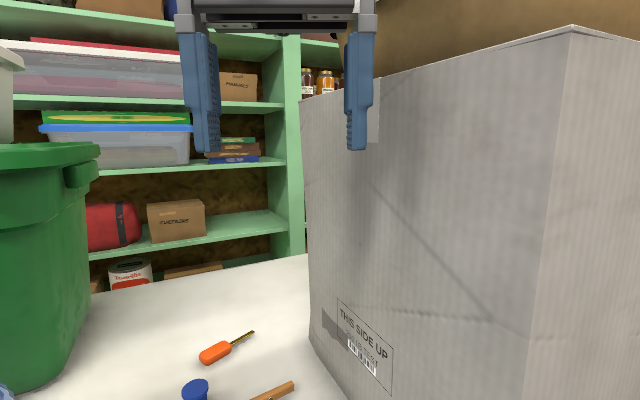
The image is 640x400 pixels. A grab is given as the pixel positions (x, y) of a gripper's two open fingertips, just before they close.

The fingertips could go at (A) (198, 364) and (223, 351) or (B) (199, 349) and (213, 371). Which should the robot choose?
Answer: B

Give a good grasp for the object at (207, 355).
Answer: [[195, 365], [248, 343]]

